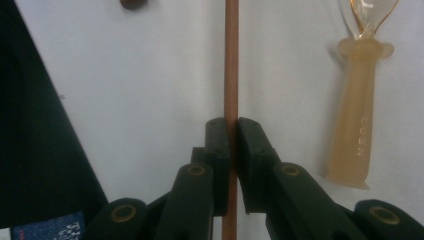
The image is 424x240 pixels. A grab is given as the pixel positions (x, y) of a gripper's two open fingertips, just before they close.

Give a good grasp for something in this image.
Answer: [[317, 95], [383, 103]]

